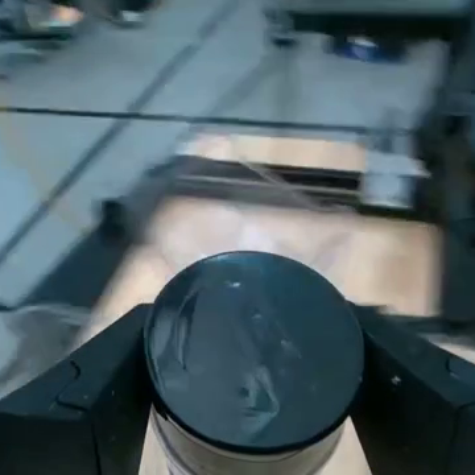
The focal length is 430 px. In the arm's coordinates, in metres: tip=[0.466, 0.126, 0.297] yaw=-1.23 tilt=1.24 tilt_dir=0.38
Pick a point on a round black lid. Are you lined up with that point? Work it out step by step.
Round black lid: at (255, 352)
Where the gripper would land, going straight down: (239, 316)
Error right in the image ≈ 0.002 m
Error up in the image ≈ -0.024 m
Image right, in the arm's axes = (cos(yaw), sin(yaw)) = (cos(-1.23), sin(-1.23)) = (0.334, -0.942)
Image up, in the arm's axes = (-sin(yaw), cos(yaw)) = (0.942, 0.334)
Move = error right · image right + error up · image up = 0.002 · (0.334, -0.942) + (-0.024) · (0.942, 0.334) = (-0.022, -0.010) m
New position = tip + move = (0.466, 0.126) + (-0.022, -0.010) = (0.444, 0.116) m
Length of the move = √((-0.022)² + (-0.010)²) = 0.024 m
Lined up (within 0.02 m)? 0.024 ≥ 0.02, so no
